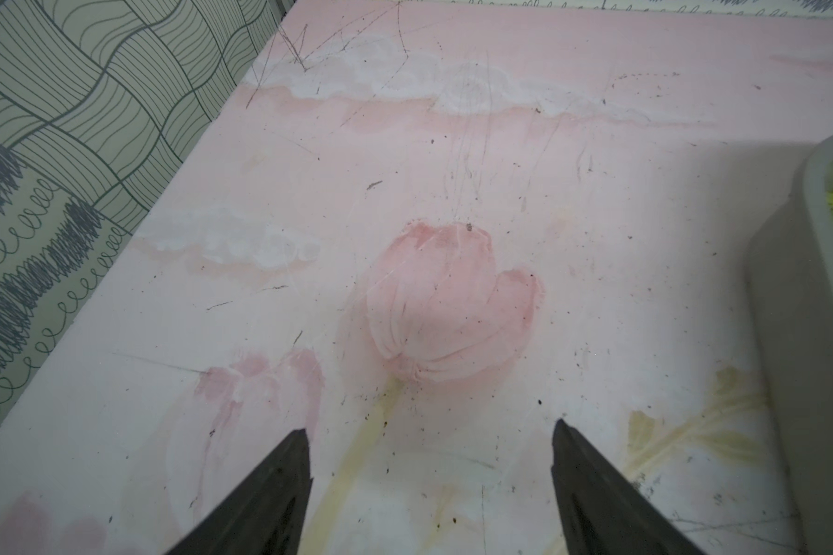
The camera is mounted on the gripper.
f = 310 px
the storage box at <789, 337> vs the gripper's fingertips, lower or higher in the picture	higher
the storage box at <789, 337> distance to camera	6 inches
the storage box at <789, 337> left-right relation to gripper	right
